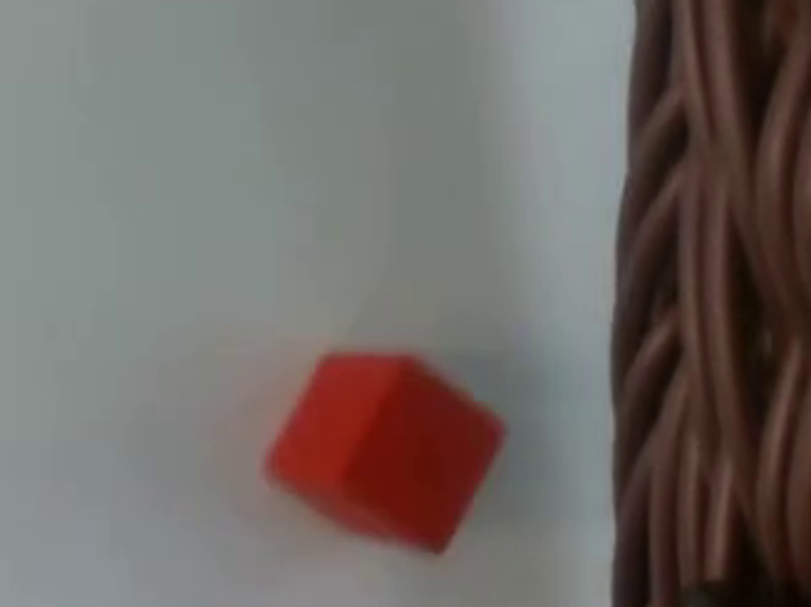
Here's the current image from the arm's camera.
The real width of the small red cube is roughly 4.3 centimeters.
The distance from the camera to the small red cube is 30.4 centimeters.
